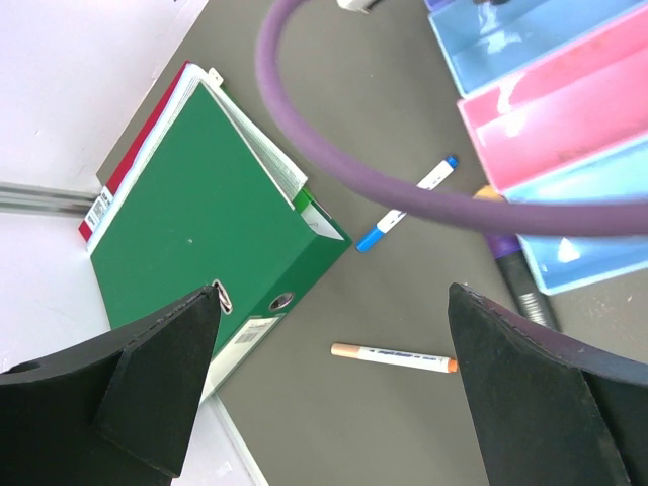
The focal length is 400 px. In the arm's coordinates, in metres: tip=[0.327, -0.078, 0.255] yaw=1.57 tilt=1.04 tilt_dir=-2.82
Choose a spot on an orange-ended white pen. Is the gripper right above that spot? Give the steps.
Orange-ended white pen: at (423, 361)
Going straight down, the gripper lands at: (462, 284)
Error right in the image ~ -0.035 m
Error up in the image ~ -0.071 m
Image right, in the arm's axes = (cos(yaw), sin(yaw)) = (cos(1.57), sin(1.57)) = (0.001, 1.000)
Image up, in the arm's axes = (-sin(yaw), cos(yaw)) = (-1.000, 0.001)
Move = error right * image right + error up * image up = -0.035 * (0.001, 1.000) + (-0.071) * (-1.000, 0.001) = (0.071, -0.035) m
Target = tip + move = (0.327, -0.078) + (0.071, -0.035) = (0.398, -0.113) m
Distance to move = sqrt(0.071**2 + (-0.035)**2) = 0.079 m
Lined up (within 0.02 m)? 0.079 >= 0.02, so no
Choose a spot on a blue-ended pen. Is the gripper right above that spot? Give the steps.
Blue-ended pen: at (443, 169)
Going straight down, the gripper lands at: (462, 284)
Error right in the image ~ -0.010 m
Error up in the image ~ 0.103 m
Image right, in the arm's axes = (cos(yaw), sin(yaw)) = (cos(1.57), sin(1.57)) = (0.001, 1.000)
Image up, in the arm's axes = (-sin(yaw), cos(yaw)) = (-1.000, 0.001)
Move = error right * image right + error up * image up = -0.010 * (0.001, 1.000) + 0.103 * (-1.000, 0.001) = (-0.103, -0.010) m
Target = tip + move = (0.327, -0.078) + (-0.103, -0.010) = (0.224, -0.088) m
Distance to move = sqrt((-0.103)**2 + (-0.010)**2) = 0.103 m
Lined up (within 0.02 m)? 0.103 >= 0.02, so no
